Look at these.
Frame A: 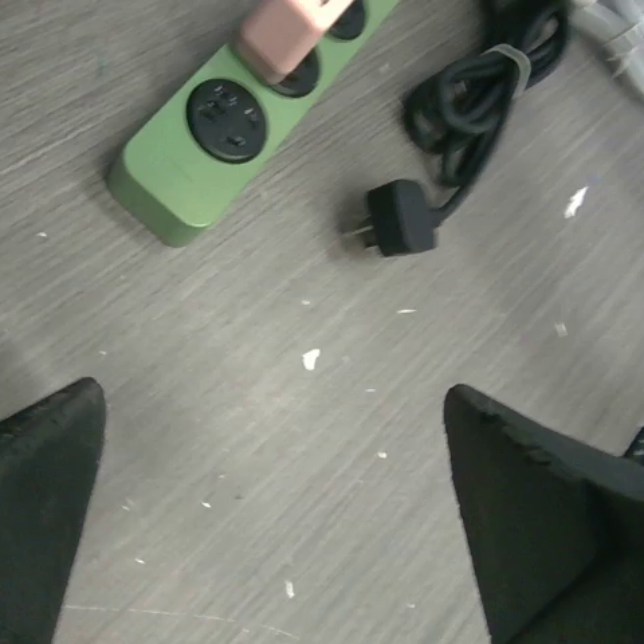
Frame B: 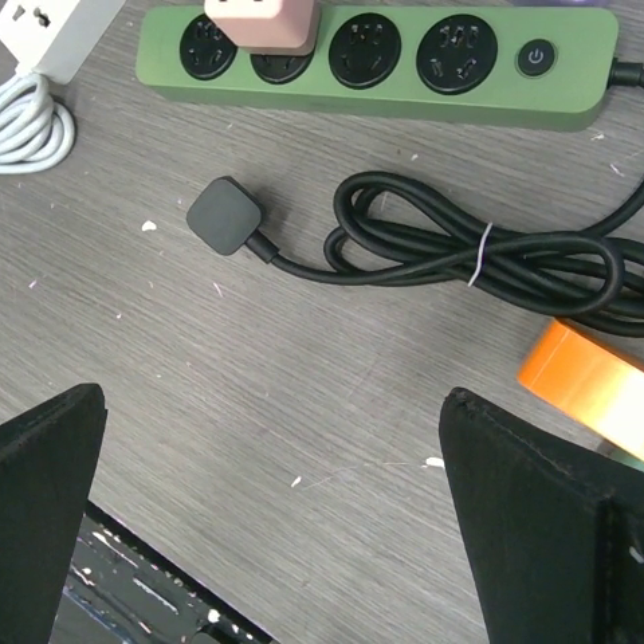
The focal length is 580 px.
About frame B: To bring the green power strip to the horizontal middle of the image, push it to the left.
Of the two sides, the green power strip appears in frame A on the left.
